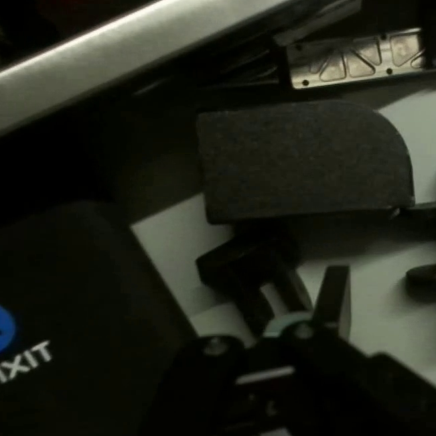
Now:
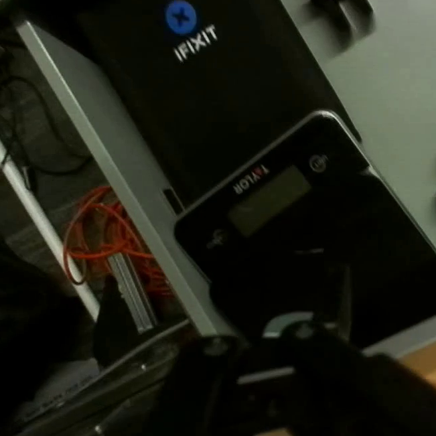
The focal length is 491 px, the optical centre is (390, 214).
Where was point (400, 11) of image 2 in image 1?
hidden
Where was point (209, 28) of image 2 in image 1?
[39, 345]
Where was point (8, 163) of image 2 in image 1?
out of view
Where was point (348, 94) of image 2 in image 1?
hidden
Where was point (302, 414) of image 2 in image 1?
on the gripper
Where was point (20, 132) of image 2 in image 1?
out of view
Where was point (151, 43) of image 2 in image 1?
out of view
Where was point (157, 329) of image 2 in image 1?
out of view
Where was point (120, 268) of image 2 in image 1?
out of view
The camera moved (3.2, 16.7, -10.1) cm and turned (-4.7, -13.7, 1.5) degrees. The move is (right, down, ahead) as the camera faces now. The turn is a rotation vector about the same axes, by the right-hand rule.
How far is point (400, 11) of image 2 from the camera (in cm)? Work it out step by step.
In image 1: hidden, so can't triangulate
Estimated depth ~ 34.9 cm
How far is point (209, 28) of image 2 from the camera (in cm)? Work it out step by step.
In image 1: (39, 345)
Lens distortion: small
Without the rotation = (39, 345) rotated by (4.7, 13.7, -1.5) degrees = (200, 296)
Shift in y = 296 - 28 = 268 px
Pixels from centre = 296 - 214 = 82 px
Depth = (focal length * move down - pixels from centre * move ahead) / shift = (491 * 16.7 - 82 * (-10.1)) / 268 = (8199.7 - (-828.2)) / 268 = 9027.9 / 268 = 33.7 cm
